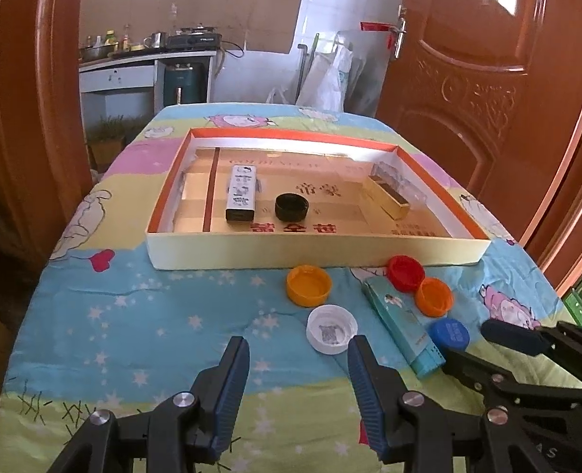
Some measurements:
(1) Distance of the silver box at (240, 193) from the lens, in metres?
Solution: 0.259 metres
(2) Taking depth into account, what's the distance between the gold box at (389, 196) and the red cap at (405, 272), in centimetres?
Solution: 10.2 centimetres
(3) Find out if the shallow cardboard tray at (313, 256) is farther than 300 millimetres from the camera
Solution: nope
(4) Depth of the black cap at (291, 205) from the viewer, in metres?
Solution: 0.263 metres
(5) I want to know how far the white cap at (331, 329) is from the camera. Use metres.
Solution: 0.168 metres
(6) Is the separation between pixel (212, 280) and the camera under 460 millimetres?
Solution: yep
